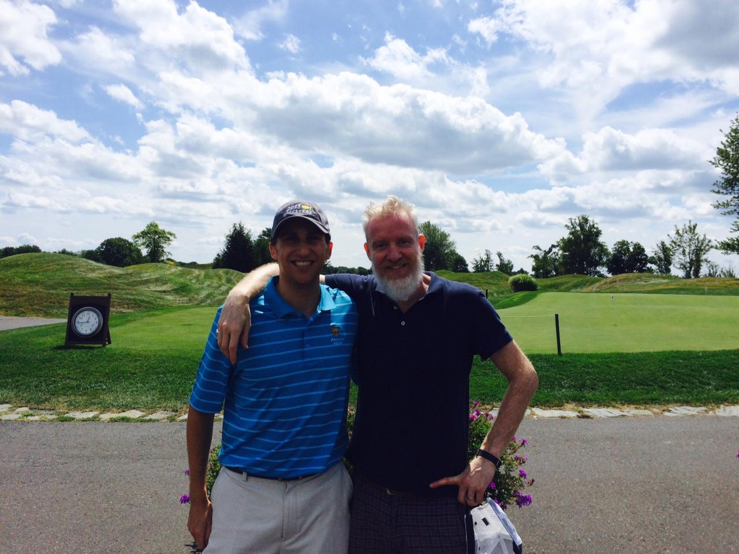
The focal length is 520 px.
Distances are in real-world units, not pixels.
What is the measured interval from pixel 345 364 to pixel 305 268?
0.54 meters

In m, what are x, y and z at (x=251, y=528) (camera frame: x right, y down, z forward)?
(-0.56, 1.19, 2.44)

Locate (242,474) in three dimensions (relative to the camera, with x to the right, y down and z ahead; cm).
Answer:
(-63, 97, 254)

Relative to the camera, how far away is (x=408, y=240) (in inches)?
111

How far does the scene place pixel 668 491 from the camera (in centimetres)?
516

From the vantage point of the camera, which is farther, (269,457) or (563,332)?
(563,332)

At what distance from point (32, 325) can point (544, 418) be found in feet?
65.5

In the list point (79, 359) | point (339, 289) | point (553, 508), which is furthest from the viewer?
point (79, 359)

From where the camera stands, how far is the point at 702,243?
206 ft

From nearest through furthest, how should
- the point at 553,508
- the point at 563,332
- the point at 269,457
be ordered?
the point at 269,457
the point at 553,508
the point at 563,332

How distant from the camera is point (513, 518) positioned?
4703 mm

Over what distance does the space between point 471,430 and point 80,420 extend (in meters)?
6.19

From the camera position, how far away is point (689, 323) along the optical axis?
14656 mm

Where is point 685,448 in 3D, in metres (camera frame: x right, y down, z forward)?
(3.92, 2.13, 6.41)

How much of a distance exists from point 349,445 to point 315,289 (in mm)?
901

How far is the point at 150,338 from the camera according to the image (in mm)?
13648

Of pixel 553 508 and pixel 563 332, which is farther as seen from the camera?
pixel 563 332

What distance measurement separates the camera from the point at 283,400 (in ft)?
8.19

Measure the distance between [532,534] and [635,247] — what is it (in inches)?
3134

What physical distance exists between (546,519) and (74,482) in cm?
472

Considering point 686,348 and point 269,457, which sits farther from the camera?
point 686,348

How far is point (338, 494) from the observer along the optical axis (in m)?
2.62

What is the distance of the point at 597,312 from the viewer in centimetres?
1695
